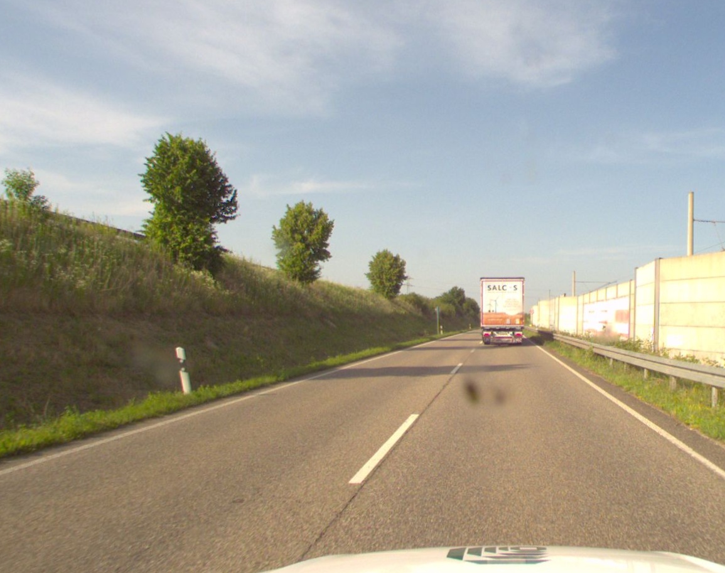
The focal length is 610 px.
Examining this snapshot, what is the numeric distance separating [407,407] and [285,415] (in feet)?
6.70

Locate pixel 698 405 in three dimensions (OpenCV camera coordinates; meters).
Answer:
(5.64, 1.95, 9.22)

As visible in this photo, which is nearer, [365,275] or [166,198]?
[166,198]

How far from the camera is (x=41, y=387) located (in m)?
12.8

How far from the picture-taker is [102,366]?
1522cm

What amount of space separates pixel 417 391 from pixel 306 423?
439 centimetres

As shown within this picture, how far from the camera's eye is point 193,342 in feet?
67.4

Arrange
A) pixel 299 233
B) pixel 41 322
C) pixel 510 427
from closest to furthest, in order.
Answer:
pixel 510 427, pixel 41 322, pixel 299 233

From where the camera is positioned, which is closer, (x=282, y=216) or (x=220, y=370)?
(x=220, y=370)

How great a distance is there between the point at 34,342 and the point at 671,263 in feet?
75.4

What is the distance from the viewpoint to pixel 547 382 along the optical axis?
1421cm

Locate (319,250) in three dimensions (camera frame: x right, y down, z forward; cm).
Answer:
(-249, -242, 4374)

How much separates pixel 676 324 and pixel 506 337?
1220 cm

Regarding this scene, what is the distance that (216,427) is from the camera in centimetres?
889

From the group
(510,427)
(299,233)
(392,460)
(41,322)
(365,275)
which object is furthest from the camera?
(365,275)

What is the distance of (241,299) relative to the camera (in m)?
28.5

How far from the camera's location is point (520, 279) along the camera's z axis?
3397 cm

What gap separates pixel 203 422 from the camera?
30.8 ft

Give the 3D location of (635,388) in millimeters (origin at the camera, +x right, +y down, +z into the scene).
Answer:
(5674, 2080, 11644)

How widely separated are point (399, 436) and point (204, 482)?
268 centimetres

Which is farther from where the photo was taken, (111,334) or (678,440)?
(111,334)

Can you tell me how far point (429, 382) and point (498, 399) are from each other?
3.50 metres

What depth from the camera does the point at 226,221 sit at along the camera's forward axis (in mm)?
29787
